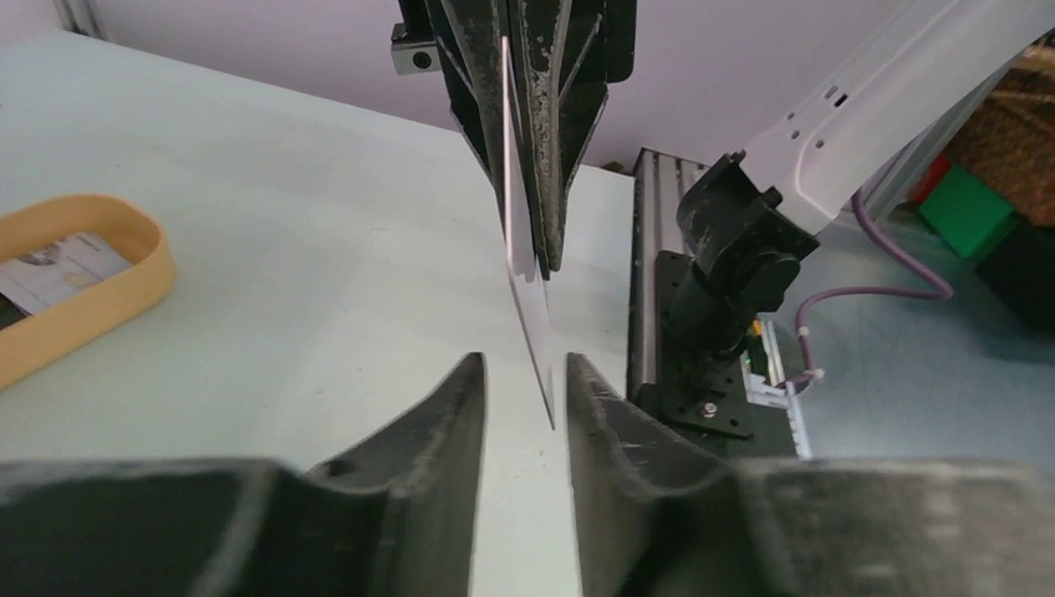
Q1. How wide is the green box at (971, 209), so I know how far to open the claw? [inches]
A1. 4.1 in, roughly.

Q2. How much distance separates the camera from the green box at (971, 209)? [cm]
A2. It's about 63.1 cm away.

